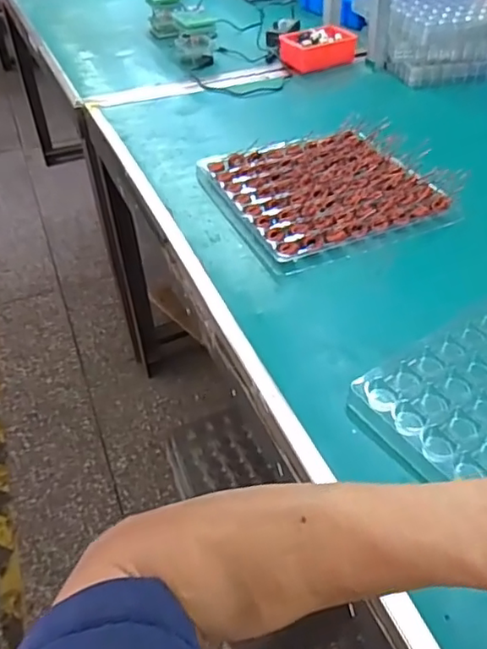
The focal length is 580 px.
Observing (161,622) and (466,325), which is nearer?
(161,622)

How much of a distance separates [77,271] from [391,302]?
1.391 meters

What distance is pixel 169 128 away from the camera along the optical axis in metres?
1.003

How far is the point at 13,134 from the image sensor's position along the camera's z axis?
247.1cm

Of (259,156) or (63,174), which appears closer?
(259,156)

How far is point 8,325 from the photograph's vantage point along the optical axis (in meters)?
1.681

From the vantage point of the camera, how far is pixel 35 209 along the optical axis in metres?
2.113

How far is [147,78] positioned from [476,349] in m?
0.964

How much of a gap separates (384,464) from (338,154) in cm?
53.0

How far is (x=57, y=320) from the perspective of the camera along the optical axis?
1694mm

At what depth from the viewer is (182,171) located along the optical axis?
88.9 cm

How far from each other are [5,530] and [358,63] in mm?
1221

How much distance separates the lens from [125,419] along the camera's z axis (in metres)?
1.440

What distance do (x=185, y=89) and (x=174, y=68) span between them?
0.296ft

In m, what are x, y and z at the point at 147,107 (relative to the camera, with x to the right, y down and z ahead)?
(-0.183, -0.413, 1.080)

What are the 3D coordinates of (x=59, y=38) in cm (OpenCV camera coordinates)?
(-46.5, -72.4, 143.2)

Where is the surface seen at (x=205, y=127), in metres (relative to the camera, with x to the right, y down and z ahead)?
(-0.067, -0.354, 1.012)

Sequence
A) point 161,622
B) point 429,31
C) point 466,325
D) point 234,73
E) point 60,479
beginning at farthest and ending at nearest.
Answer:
1. point 60,479
2. point 234,73
3. point 429,31
4. point 466,325
5. point 161,622

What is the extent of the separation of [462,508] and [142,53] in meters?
1.309

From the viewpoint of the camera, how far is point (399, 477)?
0.493 m

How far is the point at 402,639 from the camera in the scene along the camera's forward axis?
407 mm

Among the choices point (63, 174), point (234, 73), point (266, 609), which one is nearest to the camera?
point (266, 609)

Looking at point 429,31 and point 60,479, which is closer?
point 429,31
